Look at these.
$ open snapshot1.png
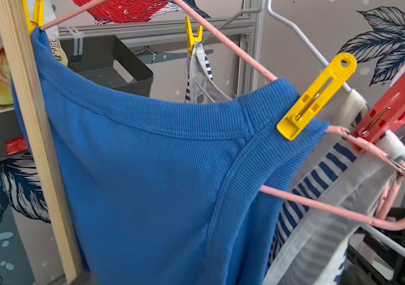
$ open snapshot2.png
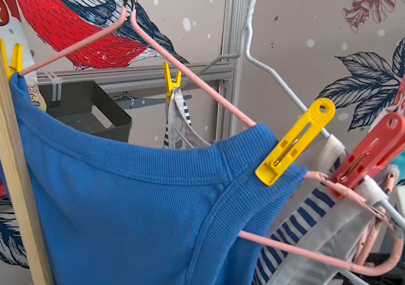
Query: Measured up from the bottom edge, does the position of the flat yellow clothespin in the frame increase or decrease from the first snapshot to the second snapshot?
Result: decrease
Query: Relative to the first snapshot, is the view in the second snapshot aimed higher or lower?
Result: higher
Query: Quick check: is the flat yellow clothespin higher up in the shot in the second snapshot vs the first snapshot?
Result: no
